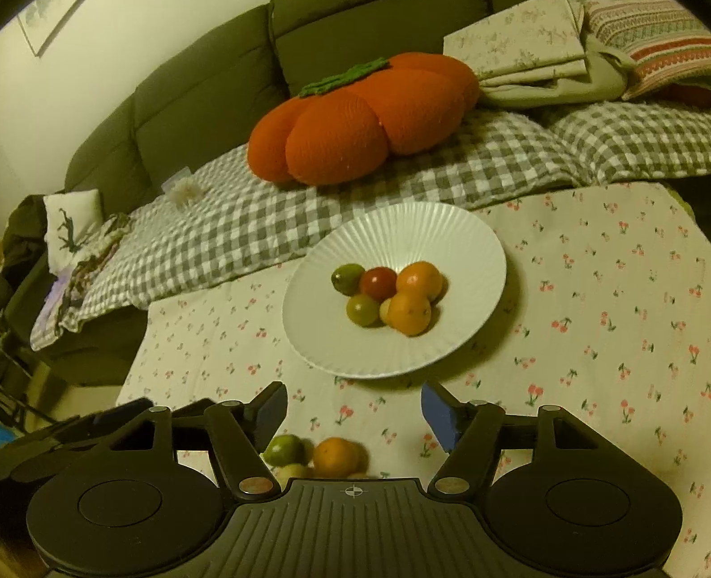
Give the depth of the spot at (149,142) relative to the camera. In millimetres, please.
897 mm

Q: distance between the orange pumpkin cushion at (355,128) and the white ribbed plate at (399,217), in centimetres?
11.6 cm

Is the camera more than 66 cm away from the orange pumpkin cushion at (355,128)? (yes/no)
no

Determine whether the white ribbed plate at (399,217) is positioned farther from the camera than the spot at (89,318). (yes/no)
no

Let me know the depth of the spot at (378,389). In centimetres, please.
26.5 cm

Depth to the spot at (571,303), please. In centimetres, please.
24.6 cm

